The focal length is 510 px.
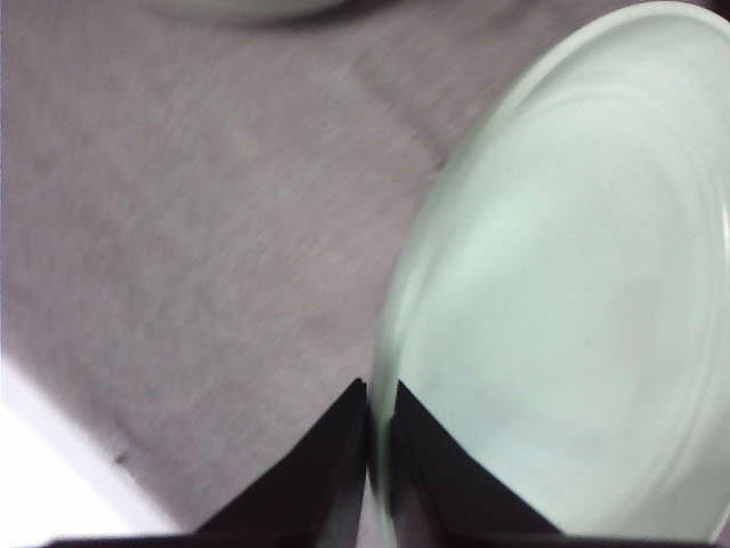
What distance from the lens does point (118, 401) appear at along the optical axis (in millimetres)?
283

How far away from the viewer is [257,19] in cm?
25.3

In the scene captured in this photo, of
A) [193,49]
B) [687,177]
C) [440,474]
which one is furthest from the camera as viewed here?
[193,49]

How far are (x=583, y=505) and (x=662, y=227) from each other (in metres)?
0.095

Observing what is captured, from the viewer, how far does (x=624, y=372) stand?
17.3 cm

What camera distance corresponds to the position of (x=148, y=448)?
0.289 meters

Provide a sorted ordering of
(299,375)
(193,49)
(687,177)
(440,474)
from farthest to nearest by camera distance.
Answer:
(299,375) > (193,49) > (687,177) > (440,474)

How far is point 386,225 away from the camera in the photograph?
30.3cm

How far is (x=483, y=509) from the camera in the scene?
2.83 inches

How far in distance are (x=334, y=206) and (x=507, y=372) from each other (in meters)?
0.171

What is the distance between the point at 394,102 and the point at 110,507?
278 millimetres

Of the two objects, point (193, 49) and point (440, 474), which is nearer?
point (440, 474)

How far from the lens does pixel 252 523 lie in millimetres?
69

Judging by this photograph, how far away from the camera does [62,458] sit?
0.280 m

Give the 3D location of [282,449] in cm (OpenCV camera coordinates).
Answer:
(-5.5, 10.5, 30.6)

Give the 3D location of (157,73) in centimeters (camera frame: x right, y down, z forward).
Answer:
(-11.3, -10.3, 27.0)

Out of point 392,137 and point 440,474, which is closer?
point 440,474

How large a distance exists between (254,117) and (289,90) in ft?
0.078

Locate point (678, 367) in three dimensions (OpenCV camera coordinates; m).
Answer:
(0.107, 0.033, 0.183)

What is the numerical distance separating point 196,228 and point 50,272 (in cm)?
7.6

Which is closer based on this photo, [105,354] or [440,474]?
[440,474]

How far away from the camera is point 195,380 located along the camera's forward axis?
29.1 centimetres

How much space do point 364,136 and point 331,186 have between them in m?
0.034
